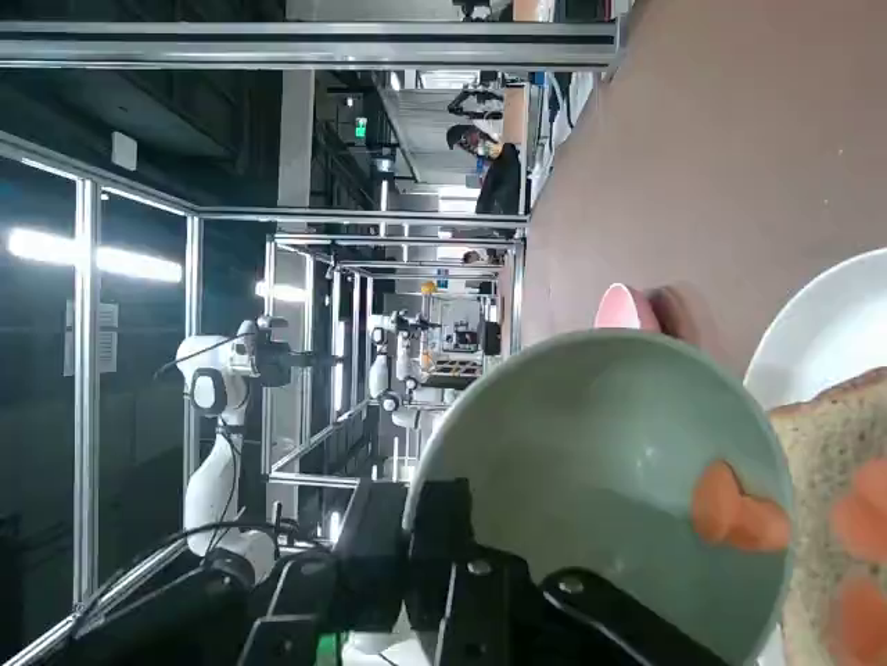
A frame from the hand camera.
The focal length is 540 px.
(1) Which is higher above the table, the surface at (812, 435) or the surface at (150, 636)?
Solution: surface at (150, 636)
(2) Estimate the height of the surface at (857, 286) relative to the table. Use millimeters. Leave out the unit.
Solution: 16
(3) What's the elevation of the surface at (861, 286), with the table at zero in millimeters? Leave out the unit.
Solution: 16
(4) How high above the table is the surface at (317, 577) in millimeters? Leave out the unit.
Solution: 176
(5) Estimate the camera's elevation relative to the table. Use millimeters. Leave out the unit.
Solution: 147
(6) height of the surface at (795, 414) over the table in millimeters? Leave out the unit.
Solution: 25
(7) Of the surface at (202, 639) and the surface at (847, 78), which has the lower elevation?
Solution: surface at (847, 78)
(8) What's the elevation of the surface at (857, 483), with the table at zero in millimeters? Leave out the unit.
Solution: 26
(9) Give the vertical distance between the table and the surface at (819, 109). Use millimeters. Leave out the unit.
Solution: 0
